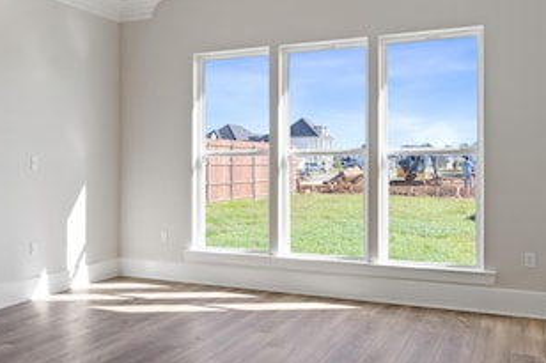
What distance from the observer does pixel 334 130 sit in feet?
16.5

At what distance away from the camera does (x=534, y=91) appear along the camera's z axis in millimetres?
4173

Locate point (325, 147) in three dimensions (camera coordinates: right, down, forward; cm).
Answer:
(49, -32, 507)

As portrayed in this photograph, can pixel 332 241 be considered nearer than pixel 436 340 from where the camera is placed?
No

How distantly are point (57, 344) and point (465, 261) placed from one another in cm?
318

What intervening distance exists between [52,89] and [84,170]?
2.84ft

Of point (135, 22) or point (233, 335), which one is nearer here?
point (233, 335)

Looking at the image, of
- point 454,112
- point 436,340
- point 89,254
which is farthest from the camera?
point 89,254

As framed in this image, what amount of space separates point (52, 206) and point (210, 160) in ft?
5.14

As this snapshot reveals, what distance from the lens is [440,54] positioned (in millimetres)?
4596

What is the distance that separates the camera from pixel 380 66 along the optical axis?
474cm

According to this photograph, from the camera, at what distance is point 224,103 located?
5528 millimetres

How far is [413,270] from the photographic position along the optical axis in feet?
15.0

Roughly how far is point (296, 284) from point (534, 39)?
113 inches

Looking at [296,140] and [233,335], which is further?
[296,140]

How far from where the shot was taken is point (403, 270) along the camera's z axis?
4.63 meters

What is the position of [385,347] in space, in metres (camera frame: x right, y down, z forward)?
(0.73, 1.08, 3.58)

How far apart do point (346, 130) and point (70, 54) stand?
276 centimetres

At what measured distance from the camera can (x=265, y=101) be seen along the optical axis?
5.30 m

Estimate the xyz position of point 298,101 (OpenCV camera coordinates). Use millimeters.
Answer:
(245, -772, 5182)

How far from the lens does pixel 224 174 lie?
5528 mm

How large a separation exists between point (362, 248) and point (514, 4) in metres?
2.37

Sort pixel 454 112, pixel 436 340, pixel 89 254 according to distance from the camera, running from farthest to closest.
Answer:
pixel 89 254 → pixel 454 112 → pixel 436 340
